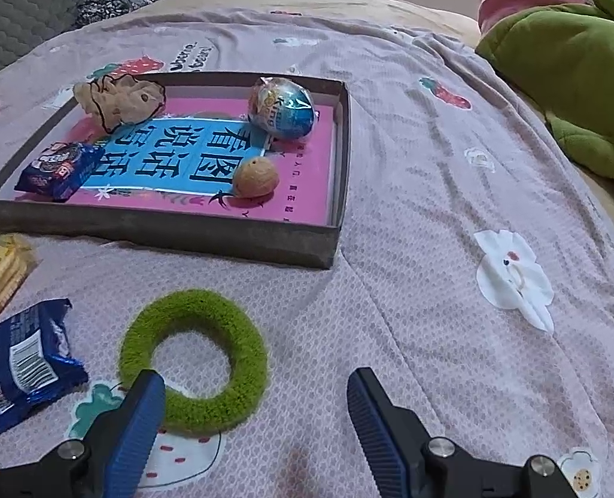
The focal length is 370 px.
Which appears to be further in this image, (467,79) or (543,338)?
(467,79)

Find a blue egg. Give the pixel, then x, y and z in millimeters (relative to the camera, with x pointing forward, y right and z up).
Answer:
(281, 106), at (293, -19, 120)

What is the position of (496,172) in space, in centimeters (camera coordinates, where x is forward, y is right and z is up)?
(32.8, 19.1, 7.9)

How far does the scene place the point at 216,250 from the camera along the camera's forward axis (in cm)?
23.5

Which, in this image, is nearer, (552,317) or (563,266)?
(552,317)

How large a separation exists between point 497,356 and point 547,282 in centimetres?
9.3

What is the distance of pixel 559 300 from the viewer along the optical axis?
8.81 inches

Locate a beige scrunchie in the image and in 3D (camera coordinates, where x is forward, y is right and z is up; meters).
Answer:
(119, 97), at (0.303, -0.176, 0.153)

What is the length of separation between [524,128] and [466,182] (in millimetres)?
174

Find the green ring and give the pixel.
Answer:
(194, 359)

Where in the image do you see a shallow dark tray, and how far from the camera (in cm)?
[166,228], 22.6 cm

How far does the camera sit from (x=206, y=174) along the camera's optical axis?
0.950 ft

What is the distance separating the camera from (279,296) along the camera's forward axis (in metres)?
0.21

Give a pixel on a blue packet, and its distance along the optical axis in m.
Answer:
(59,170), 0.248 m

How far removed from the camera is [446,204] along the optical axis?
28.5 cm

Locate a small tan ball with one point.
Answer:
[255, 177]

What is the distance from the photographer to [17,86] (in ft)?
1.47

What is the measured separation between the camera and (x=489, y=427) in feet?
0.52

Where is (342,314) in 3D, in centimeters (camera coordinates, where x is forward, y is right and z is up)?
(20.7, 2.0, -3.7)

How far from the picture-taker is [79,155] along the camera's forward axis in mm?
265

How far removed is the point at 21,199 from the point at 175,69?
0.29m

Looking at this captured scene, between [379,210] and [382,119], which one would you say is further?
[382,119]

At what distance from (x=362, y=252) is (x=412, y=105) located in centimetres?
25.2
